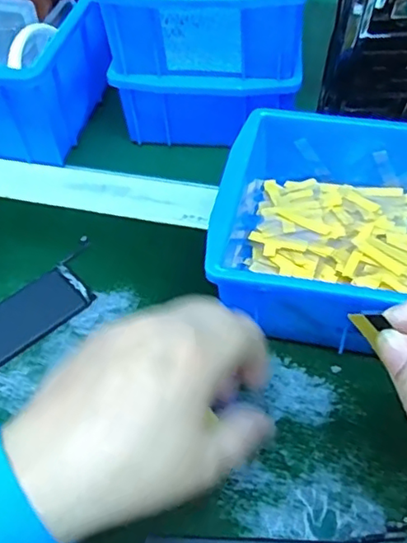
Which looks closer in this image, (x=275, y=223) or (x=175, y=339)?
(x=175, y=339)

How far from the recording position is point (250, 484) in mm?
282

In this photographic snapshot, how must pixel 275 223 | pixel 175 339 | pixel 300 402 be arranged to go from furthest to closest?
pixel 275 223 → pixel 300 402 → pixel 175 339

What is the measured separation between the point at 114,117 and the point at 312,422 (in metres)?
0.30

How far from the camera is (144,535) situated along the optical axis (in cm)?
26.6

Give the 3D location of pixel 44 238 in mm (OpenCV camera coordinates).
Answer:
(-106, -22, 388)

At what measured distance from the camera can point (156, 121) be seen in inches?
16.79

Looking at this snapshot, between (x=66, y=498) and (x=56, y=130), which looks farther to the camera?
(x=56, y=130)

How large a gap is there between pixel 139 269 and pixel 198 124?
4.92 inches

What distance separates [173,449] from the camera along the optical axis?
0.21 metres

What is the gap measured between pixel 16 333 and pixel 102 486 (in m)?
0.17

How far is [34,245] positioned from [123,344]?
0.589ft

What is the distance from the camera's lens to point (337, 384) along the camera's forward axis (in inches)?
12.31

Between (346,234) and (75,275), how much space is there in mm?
170

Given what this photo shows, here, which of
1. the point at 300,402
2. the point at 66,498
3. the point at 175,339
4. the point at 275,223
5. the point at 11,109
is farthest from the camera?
the point at 11,109

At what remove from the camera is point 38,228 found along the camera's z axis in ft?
1.29

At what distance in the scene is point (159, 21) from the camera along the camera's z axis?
366 millimetres

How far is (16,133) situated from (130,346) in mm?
251

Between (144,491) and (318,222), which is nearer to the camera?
(144,491)

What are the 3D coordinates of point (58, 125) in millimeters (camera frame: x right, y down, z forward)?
(-104, -104, 419)

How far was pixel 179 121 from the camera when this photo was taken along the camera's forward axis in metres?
0.43

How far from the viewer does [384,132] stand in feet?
1.15

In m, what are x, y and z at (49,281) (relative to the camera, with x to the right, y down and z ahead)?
(-0.097, 0.006, 0.366)
